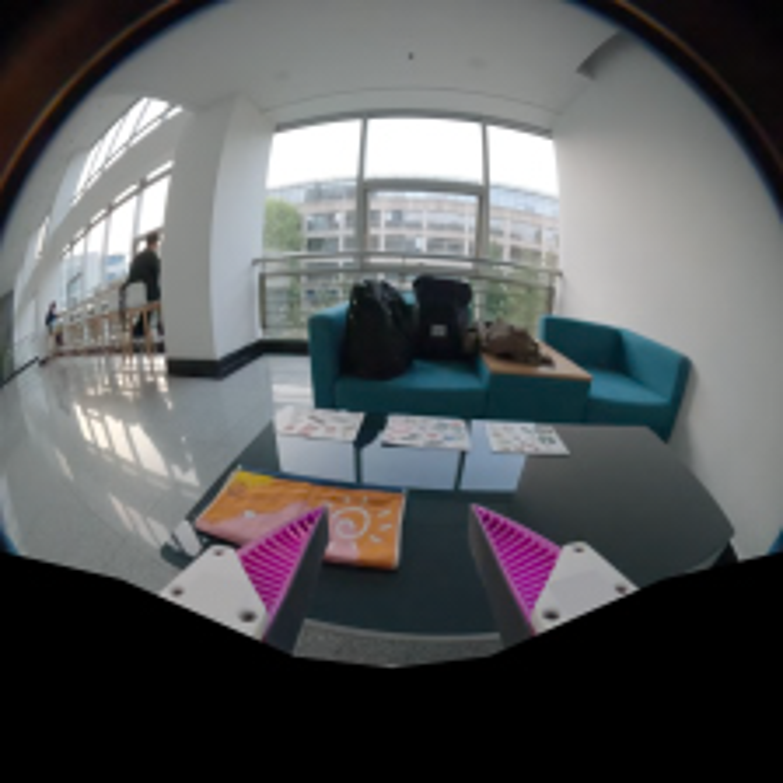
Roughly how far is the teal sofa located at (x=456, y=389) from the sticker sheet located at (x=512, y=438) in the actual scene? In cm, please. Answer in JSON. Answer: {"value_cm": 44.1}
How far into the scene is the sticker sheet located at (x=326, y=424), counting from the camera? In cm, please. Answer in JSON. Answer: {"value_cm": 78.4}
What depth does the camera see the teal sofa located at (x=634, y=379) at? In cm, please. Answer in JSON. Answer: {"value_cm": 133.4}
